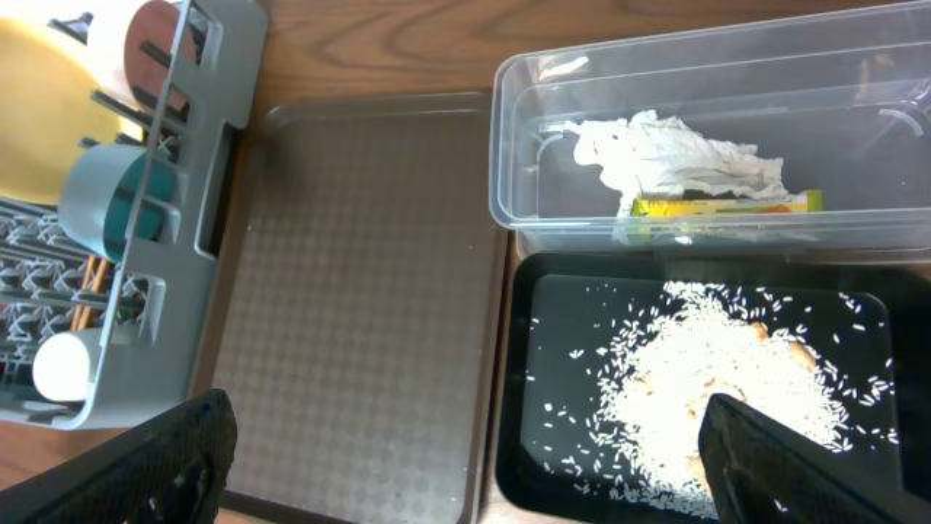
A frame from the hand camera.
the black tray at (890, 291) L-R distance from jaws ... 296 millimetres to the right
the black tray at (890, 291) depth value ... 324 millimetres
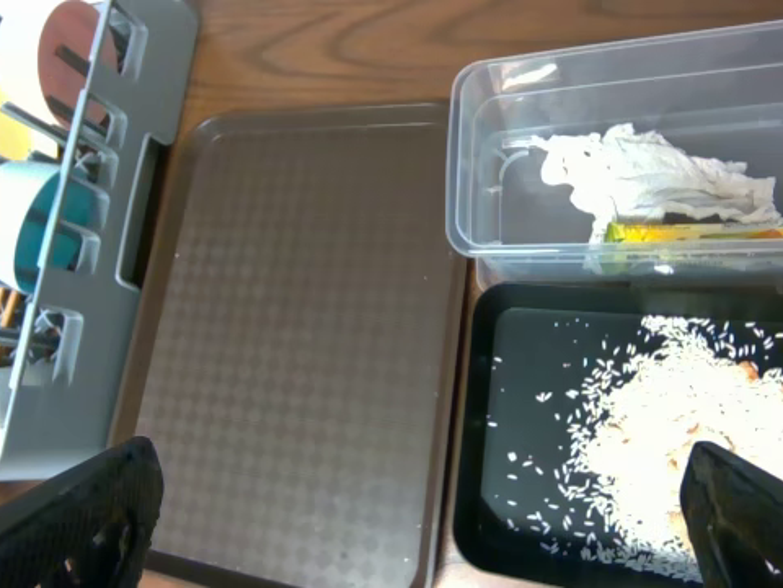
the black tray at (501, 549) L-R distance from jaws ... 59 millimetres to the right
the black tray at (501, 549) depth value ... 362 millimetres
